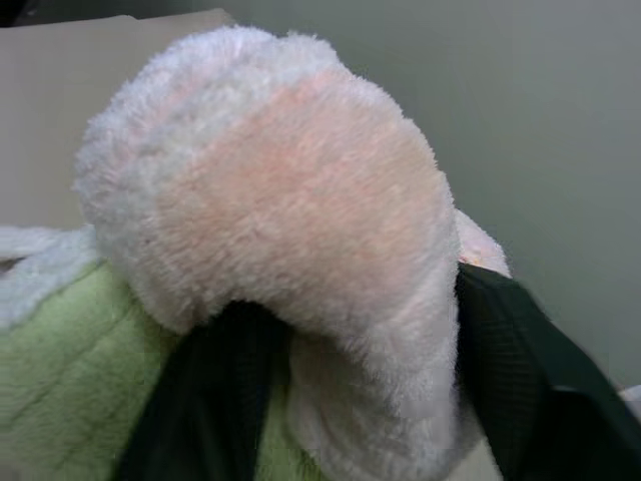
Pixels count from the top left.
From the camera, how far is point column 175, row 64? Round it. About 7 centimetres.
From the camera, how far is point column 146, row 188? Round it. About 6 centimetres.
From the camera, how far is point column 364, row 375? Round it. About 7 centimetres.
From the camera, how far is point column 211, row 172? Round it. About 6 centimetres.
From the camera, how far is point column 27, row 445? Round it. About 7 centimetres.
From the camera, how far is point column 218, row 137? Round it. About 6 centimetres.
